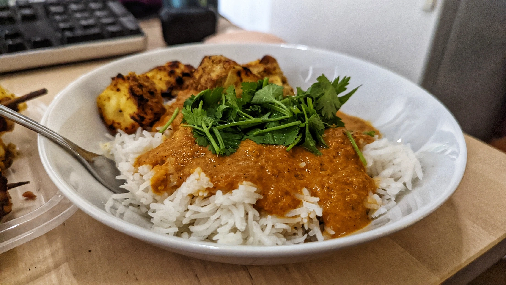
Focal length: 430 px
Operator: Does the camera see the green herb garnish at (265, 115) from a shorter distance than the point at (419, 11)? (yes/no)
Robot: Yes
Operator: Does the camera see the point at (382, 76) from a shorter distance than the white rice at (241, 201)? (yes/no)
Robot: No
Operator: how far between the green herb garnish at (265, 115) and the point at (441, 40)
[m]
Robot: Estimated: 0.178 metres.
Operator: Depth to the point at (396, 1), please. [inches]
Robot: Depth: 13.3 inches.
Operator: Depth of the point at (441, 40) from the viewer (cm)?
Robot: Depth: 32.5 centimetres.
